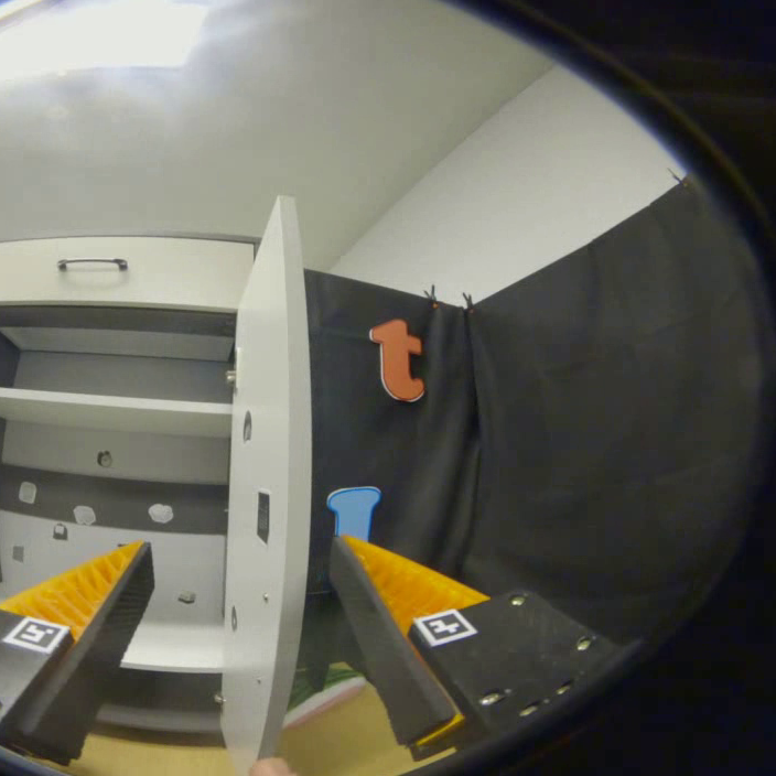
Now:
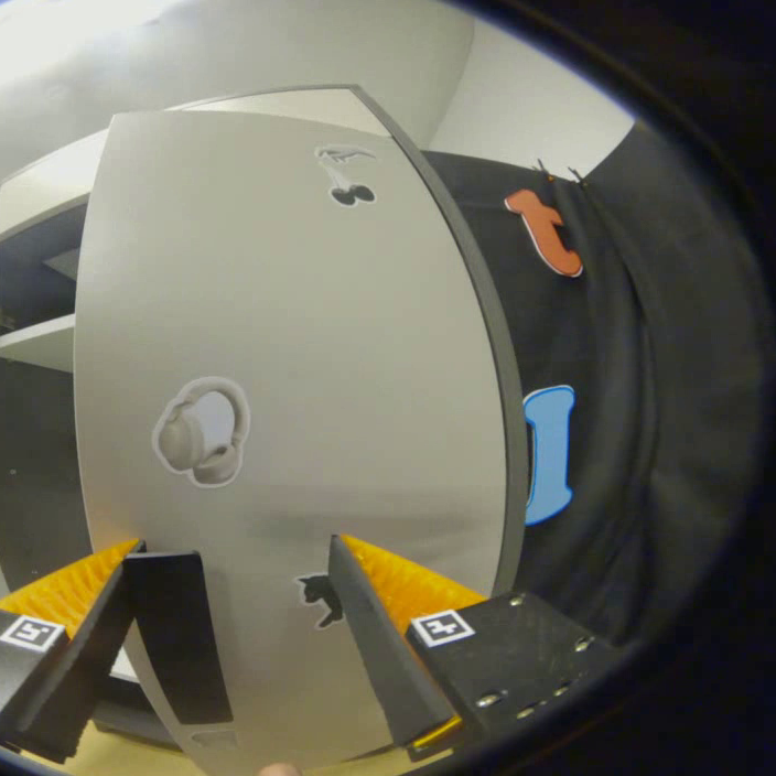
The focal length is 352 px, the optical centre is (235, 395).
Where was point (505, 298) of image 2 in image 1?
[335, 413]
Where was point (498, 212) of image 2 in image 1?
[359, 341]
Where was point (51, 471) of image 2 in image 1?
out of view
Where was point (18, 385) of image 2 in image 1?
out of view
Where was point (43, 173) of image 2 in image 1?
[14, 257]
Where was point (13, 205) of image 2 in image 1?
out of view
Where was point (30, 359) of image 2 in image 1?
out of view
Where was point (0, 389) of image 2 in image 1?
out of view
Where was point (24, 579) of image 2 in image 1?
out of view
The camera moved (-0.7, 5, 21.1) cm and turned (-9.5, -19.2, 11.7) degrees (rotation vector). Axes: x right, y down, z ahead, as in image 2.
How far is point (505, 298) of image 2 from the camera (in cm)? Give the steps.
In image 1: (335, 413)
Lens distortion: too large to triangulate
Estimated depth ≈ 50.7 cm
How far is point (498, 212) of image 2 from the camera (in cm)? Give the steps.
In image 1: (359, 341)
Lens distortion: too large to triangulate
Estimated depth ≈ 51.6 cm
